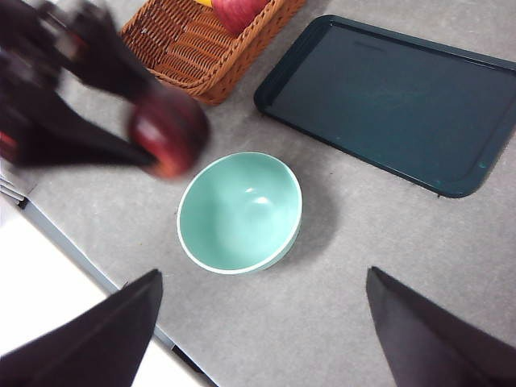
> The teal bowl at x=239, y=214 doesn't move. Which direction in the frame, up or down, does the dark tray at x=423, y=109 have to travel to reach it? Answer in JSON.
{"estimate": "down"}
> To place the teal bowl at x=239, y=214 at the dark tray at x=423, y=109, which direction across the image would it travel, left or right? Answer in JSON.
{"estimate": "right"}
